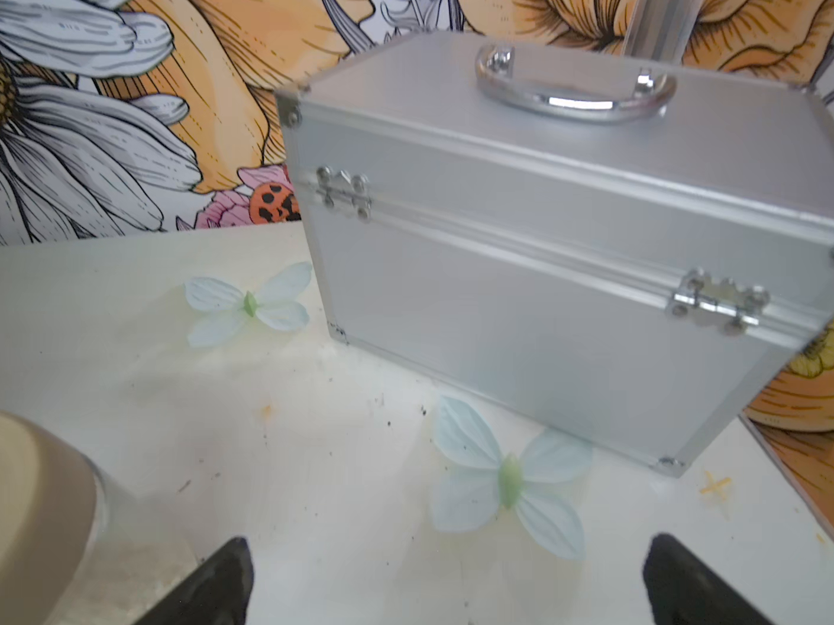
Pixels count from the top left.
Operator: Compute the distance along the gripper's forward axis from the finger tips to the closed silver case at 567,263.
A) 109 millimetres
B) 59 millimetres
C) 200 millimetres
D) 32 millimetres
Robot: A)
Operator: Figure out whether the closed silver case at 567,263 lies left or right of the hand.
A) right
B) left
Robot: A)
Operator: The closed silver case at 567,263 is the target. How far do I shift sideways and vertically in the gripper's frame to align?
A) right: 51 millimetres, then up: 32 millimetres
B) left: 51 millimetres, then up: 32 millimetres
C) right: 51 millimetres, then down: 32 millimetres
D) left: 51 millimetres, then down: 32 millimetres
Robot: A)
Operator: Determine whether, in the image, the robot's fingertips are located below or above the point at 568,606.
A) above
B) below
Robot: A)
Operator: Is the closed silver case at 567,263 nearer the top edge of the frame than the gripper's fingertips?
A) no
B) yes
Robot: B)
